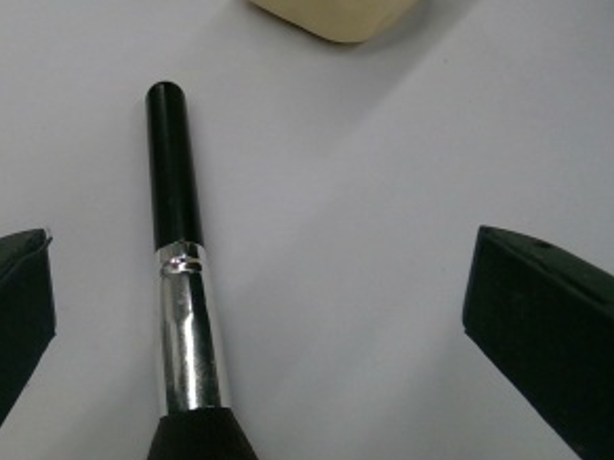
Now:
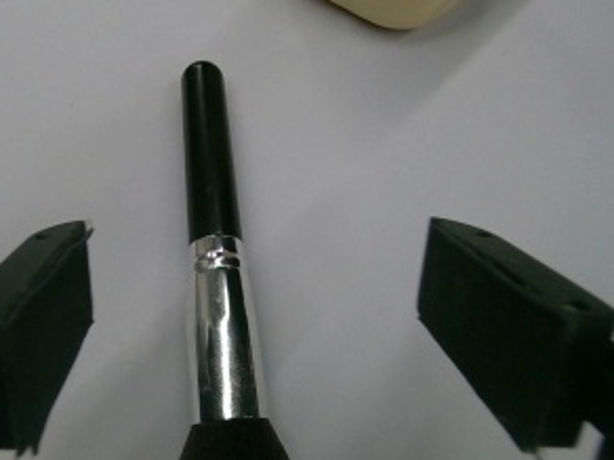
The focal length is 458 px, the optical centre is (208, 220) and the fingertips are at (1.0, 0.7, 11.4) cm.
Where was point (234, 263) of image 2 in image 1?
[196, 268]
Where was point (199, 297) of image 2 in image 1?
[164, 301]
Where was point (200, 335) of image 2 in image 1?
[166, 335]
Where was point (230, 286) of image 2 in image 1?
[192, 289]
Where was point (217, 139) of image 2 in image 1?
[179, 154]
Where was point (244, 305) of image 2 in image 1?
[207, 306]
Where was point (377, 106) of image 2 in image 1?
[330, 115]
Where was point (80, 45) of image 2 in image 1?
[50, 70]
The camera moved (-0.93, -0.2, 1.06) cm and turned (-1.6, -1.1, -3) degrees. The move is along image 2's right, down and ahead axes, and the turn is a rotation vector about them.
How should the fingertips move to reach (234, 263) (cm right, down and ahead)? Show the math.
Same point in image 1: (196, 268)
Lens distortion: small
Corrected for the turn = (196, 268) rotated by (1.6, 1.1, 3) degrees = (203, 255)
Disparity in x = 203 - 234 = -31 px
Pixels from centre = 203 - 208 = -5 px
Depth = (focal length · move right - pixels from centre · move ahead) / disparity = (458 · (-0.93) - (-5) · 1.06) / (-31) = (-425.94 - (-5.3)) / (-31) = -420.64 / (-31) = 13.6 cm
Right of the camera = (x - centre x) · depth / focal length = (234 - 208) · 13.6 / 458 = 0.8 cm
Down from the camera = (y - centre y) · depth / focal length = (263 - 220) · 13.6 / 458 = 1.3 cm
Offset = (right, down, depth) - fingertips = (0.8, 1.3, 13.6) - (1.0, 0.7, 11.4) = (-0.2, 0.6, 2.2) cm
If I closed now, would that point be between the fingertips? no
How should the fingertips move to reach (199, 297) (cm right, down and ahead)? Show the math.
Same point in image 1: (164, 301)
Lens distortion: small
Corrected for the turn = (164, 301) rotated by (1.6, 1.1, 3) degrees = (169, 286)
Disparity in x = 169 - 199 = -30 px
Pixels from centre = 169 - 208 = -39 px
Depth = (focal length · move right - pixels from centre · move ahead) / disparity = (458 · (-0.93) - (-39) · 1.06) / (-30) = (-425.94 - (-41.34)) / (-30) = -384.6 / (-30) = 12.8 cm
Right of the camera = (x - centre x) · depth / focal length = (199 - 208) · 12.8 / 458 = -0.3 cm
Down from the camera = (y - centre y) · depth / focal length = (297 - 220) · 12.8 / 458 = 2.2 cm
Offset = (right, down, depth) - fingertips = (-0.3, 2.2, 12.8) - (1.0, 0.7, 11.4) = (-1.3, 1.5, 1.4) cm
If I closed now, would that point be between the fingertips? maybe
